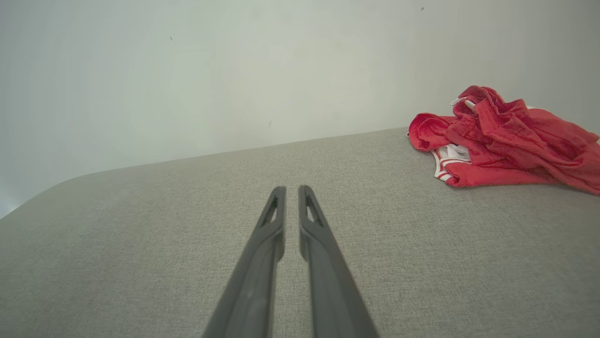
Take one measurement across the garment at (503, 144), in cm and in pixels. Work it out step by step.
True size ≈ 9.7 cm
Endpoints: (502, 184), (506, 102)
Size in pixels = √((506 − 502)² + (184 − 102)²) = 82 px
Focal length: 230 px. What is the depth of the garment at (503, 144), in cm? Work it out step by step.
Depth = focal length × true size ÷ size in pixels = 230 × 9.7 ÷ 82 = 27.2 cm
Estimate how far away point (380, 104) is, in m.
0.589
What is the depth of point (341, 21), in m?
0.505
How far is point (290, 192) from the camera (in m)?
0.309
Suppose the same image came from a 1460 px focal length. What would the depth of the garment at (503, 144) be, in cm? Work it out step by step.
Depth = focal length × true size ÷ size in pixels = 1460 × 9.7 ÷ 82 = 172.7 cm
